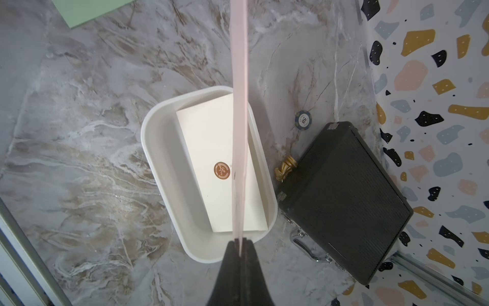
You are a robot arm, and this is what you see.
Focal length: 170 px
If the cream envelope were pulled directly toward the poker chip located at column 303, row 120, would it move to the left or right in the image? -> Right.
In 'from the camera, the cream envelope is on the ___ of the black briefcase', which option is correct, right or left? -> Left.
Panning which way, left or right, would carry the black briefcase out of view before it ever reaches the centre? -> Left.
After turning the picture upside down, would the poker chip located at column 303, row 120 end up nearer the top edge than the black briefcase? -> No.
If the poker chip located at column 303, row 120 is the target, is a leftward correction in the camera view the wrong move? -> Yes.
